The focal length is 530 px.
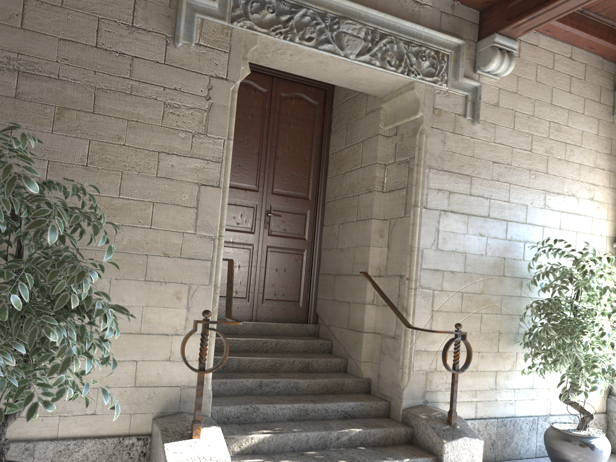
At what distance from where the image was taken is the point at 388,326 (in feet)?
12.0

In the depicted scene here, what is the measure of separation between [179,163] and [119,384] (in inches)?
46.6

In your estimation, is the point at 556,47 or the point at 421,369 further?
the point at 556,47

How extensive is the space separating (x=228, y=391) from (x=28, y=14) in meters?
2.31

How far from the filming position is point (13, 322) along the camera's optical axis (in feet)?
5.80

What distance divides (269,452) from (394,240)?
1.63 metres

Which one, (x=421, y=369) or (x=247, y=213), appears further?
(x=247, y=213)

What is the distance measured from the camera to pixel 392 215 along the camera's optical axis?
12.3 ft

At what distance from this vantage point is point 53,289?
1.95m

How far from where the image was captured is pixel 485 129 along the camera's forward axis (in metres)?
3.77

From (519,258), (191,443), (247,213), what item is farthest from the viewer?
(247,213)

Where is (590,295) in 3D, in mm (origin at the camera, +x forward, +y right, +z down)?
(3557, 1885, 266)

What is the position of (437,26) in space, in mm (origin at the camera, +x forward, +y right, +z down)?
(3598, 871, -1547)

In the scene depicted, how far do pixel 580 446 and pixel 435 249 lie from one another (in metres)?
1.56

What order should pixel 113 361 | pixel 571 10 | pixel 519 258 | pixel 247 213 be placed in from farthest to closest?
pixel 247 213, pixel 519 258, pixel 571 10, pixel 113 361

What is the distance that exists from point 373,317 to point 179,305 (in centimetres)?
153

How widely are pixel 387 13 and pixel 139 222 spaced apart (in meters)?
2.03

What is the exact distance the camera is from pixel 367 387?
12.4 ft

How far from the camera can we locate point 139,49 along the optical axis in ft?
9.06

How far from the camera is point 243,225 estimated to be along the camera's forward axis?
4252mm

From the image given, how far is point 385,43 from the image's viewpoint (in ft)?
11.1

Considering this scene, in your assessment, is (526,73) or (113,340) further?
(526,73)

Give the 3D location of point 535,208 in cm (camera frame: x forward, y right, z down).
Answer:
(398, 170, -35)
